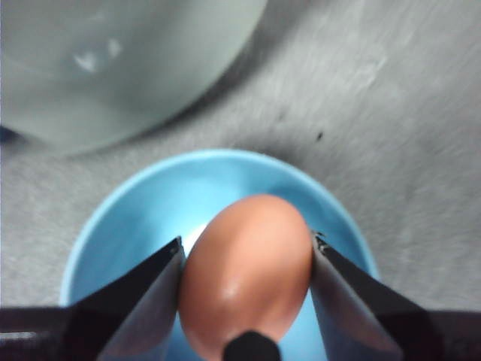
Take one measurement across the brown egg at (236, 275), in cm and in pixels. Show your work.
Physical span ~ 3.9 cm
Endpoints: (191, 252), (300, 307)
Span in the image = sqrt((300 - 191)**2 + (307 - 252)**2) = 122 px
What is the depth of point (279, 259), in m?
0.104
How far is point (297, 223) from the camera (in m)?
0.116
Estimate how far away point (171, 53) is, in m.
0.174
